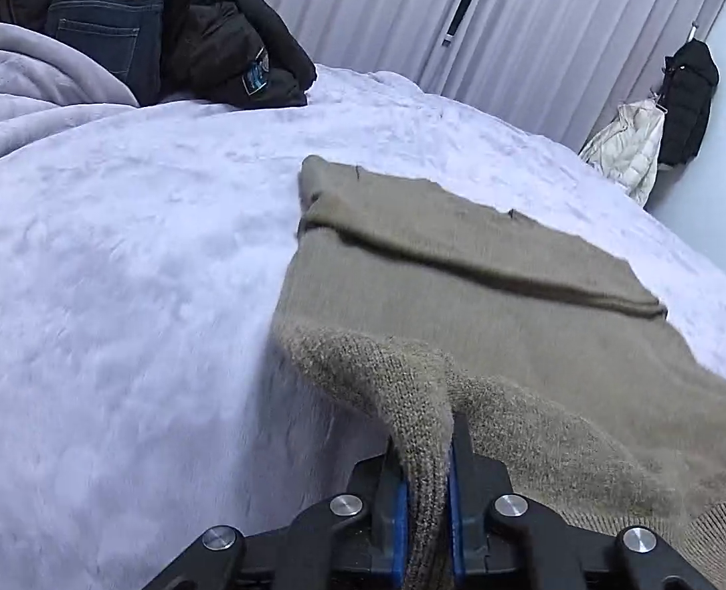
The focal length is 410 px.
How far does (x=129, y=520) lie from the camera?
0.132 m

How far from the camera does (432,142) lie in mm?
780

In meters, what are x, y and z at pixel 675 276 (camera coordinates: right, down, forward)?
(0.561, -0.042, 0.593)

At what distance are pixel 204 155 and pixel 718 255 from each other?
202.1 centimetres

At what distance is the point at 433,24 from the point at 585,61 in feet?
2.663

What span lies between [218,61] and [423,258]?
0.540 m

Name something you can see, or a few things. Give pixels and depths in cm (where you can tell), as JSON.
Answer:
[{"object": "sweater", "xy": [494, 330], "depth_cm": 29.4}, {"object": "blanket", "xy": [59, 295]}, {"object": "black jacket", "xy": [231, 42], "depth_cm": 58.5}]

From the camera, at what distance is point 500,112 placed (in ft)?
6.148

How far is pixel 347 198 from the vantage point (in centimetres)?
38.2

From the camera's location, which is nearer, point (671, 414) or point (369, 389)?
point (369, 389)

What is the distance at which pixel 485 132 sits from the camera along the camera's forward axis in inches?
42.32

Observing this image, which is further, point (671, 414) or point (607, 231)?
point (607, 231)

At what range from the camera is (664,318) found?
386mm

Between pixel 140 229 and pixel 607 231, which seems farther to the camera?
pixel 607 231

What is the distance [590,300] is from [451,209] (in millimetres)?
195

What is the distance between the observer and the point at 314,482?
0.165 metres

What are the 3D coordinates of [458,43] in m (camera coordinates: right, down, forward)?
(0.409, -1.228, 1.701)

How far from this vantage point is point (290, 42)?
0.676m
